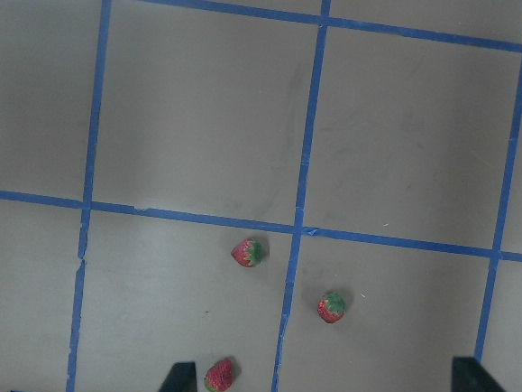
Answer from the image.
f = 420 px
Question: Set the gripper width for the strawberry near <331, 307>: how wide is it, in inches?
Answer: 1.2 inches

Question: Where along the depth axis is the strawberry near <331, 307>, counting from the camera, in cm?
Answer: 46.6 centimeters

